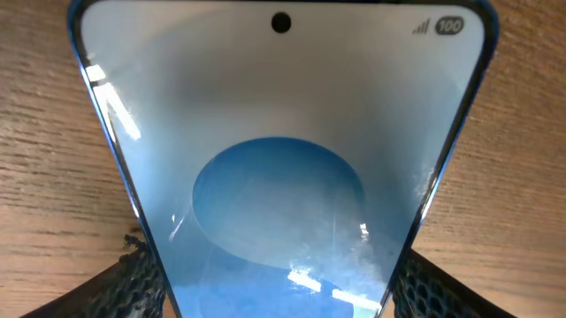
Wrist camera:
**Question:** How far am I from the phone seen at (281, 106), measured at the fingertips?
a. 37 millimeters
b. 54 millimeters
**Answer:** b.

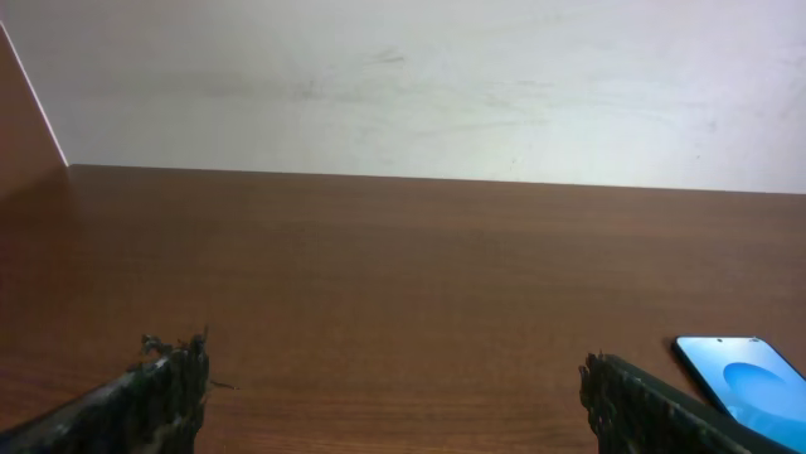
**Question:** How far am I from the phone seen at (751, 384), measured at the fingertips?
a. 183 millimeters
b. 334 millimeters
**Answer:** b.

